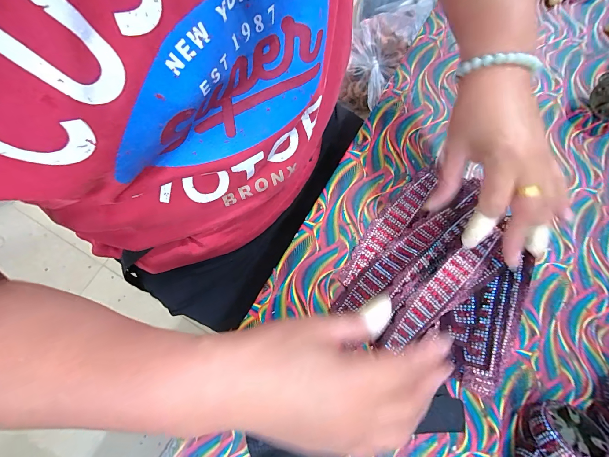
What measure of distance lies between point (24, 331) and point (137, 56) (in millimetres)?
175

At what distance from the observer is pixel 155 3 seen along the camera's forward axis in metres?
0.13

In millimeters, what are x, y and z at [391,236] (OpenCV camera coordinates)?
(92, 9, 302)

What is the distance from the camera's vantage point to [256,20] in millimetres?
163

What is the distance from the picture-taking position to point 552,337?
0.28 meters

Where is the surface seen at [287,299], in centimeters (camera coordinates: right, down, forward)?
(-1.7, 7.1, 28.6)

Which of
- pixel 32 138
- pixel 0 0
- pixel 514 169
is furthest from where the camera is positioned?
pixel 514 169

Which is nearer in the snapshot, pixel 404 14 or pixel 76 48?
pixel 76 48

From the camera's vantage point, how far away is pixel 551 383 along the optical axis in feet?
0.89

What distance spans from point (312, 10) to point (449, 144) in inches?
6.41

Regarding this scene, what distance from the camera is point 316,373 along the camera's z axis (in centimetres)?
15.9

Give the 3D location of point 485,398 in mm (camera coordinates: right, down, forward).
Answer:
(166, 156, 264)

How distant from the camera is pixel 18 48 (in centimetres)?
10.2

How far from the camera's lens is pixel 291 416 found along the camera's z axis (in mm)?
154

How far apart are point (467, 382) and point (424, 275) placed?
10.4 centimetres

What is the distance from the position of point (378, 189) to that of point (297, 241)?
0.11 m

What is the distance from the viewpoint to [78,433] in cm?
84.9

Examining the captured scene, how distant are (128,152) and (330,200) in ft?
0.67

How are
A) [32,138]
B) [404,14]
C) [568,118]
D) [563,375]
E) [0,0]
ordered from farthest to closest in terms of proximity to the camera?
[404,14]
[568,118]
[563,375]
[32,138]
[0,0]

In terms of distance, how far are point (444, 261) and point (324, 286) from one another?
116 mm

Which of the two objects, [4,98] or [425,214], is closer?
[4,98]

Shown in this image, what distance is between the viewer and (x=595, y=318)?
288mm

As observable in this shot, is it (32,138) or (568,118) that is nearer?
(32,138)
